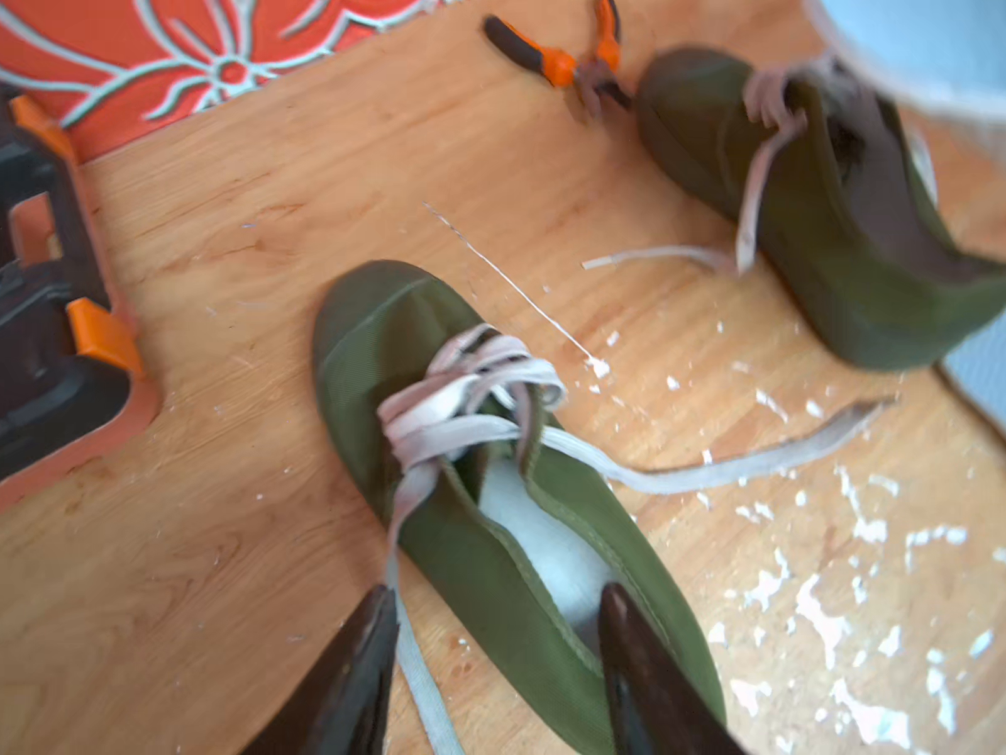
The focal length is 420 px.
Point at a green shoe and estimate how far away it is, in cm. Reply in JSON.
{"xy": [896, 294], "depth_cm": 20.9}
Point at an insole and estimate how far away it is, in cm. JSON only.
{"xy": [573, 572], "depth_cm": 17.6}
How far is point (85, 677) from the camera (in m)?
0.202
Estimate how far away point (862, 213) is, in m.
0.216
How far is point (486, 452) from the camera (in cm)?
15.9
